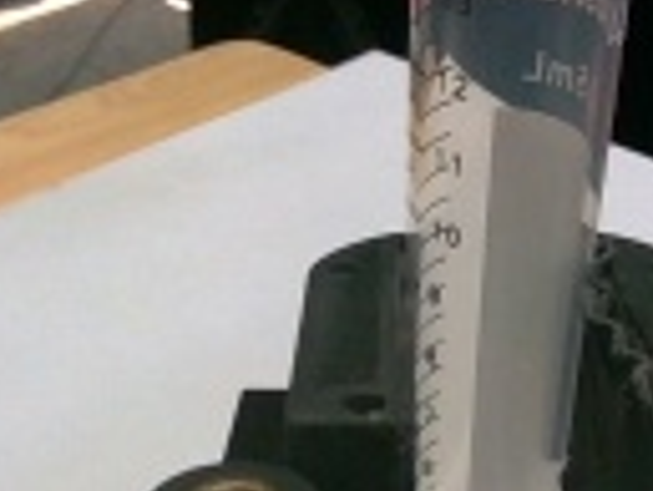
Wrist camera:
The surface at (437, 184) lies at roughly 3 inches from the camera.
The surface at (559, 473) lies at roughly 4 inches from the camera.
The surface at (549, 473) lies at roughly 4 inches from the camera.
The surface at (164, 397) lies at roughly 13 inches from the camera.
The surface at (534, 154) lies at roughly 3 inches from the camera.
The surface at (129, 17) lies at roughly 86 inches from the camera.
